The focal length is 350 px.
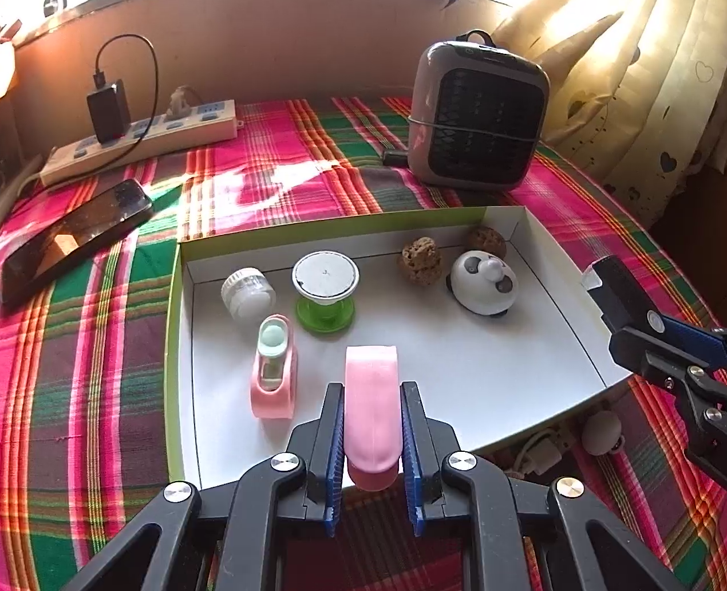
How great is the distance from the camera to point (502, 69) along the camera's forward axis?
0.717 ft

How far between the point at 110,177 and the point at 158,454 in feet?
1.03

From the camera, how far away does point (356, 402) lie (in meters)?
0.10

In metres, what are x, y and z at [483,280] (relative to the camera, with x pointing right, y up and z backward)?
(0.073, 0.009, -0.205)

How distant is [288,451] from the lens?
0.08 metres

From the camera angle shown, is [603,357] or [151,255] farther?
[151,255]

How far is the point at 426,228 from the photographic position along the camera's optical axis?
9.01 inches

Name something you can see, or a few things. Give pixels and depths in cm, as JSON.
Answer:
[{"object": "power strip", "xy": [146, 145], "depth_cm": 30.6}, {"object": "green-based stand", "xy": [325, 286], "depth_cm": 17.3}, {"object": "white jar", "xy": [248, 291], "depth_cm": 17.5}, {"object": "grey heater", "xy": [476, 115], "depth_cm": 24.6}, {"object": "pink holder", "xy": [274, 373], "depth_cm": 15.2}, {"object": "white open box", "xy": [553, 281], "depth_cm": 22.2}]

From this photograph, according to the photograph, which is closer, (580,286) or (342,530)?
(342,530)

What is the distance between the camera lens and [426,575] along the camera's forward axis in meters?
0.12

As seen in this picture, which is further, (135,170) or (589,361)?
(135,170)

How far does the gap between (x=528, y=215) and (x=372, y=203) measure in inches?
4.83

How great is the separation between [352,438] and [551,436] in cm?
11.2

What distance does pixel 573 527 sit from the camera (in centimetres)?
5.0

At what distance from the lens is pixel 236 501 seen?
63 millimetres

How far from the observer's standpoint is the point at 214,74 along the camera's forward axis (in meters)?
0.40

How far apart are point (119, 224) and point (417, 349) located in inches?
9.52

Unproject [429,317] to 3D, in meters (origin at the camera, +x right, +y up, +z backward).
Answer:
(0.039, -0.013, -0.206)
